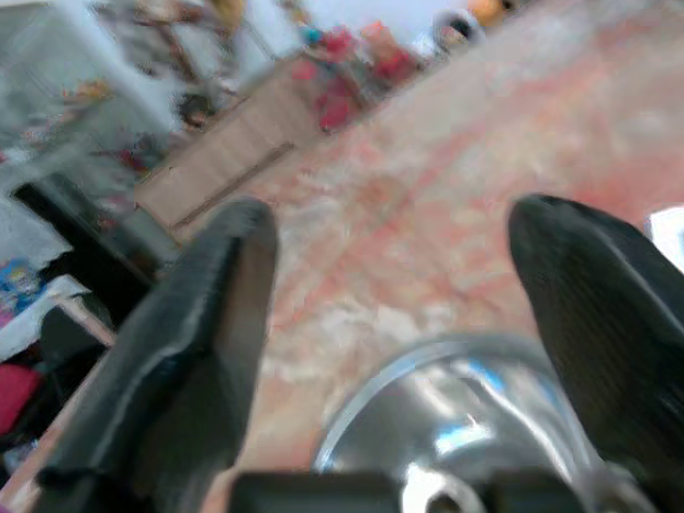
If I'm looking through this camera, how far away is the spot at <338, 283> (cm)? Roughly 42.3 centimetres.
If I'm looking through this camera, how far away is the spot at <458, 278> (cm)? Roughly 30.5 centimetres.
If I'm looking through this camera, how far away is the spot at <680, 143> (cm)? Roughly 27.3 centimetres.
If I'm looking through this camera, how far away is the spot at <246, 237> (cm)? Roughly 7.6 centimetres.
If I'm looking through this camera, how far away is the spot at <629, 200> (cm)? Roughly 26.0 centimetres.
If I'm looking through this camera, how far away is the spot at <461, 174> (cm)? Roughly 43.2 centimetres.
